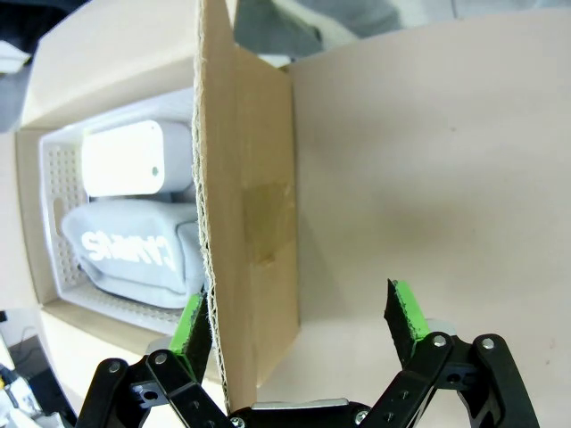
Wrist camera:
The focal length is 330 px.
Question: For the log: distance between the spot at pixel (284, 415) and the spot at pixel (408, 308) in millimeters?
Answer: ~64 mm

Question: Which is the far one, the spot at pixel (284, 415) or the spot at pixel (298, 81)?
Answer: the spot at pixel (298, 81)

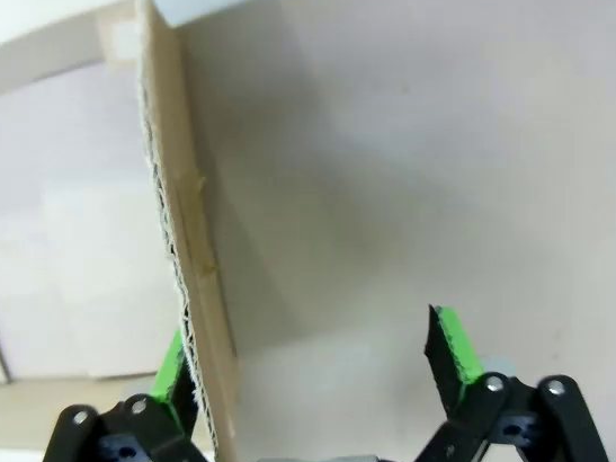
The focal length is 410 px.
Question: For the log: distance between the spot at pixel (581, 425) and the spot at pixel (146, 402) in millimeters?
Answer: ~104 mm

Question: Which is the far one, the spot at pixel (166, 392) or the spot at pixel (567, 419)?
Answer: the spot at pixel (166, 392)

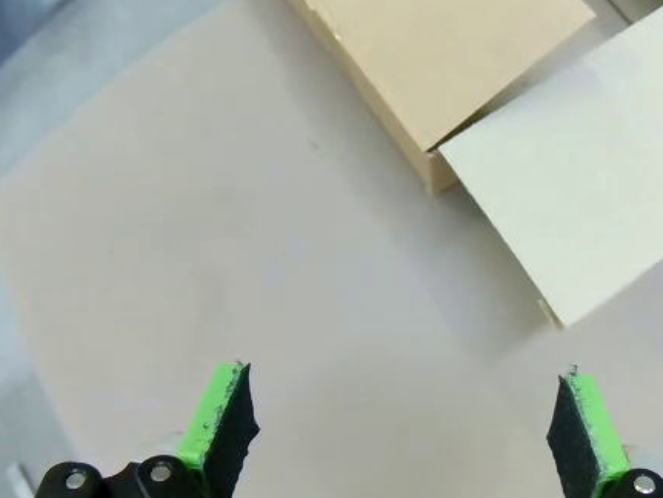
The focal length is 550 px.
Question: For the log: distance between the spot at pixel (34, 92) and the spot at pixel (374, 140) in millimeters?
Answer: ~1469 mm

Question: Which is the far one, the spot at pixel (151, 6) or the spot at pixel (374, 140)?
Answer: the spot at pixel (151, 6)

